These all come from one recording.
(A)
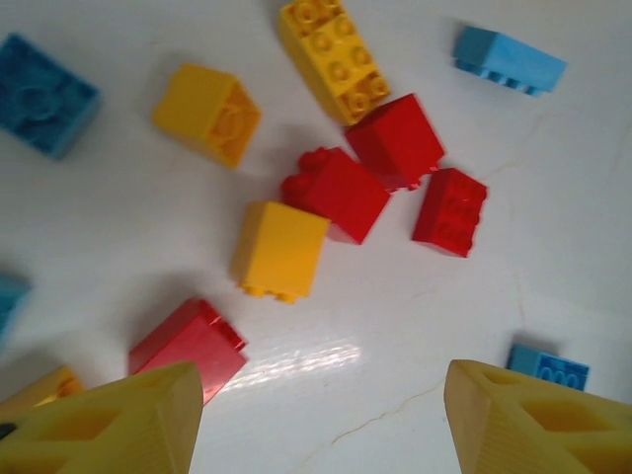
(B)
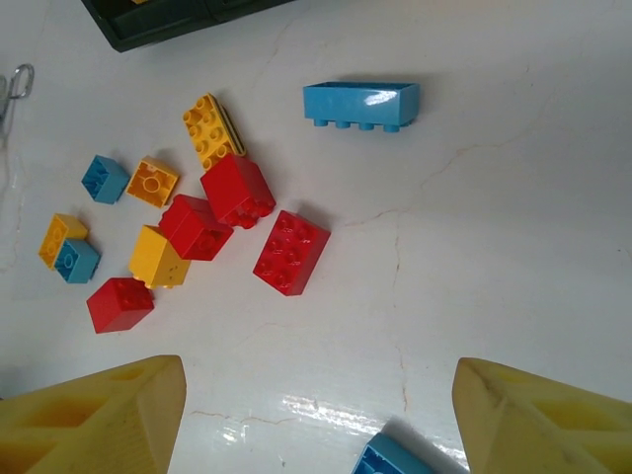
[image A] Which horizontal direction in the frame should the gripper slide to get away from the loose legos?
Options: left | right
left
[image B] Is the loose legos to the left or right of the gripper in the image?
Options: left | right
left
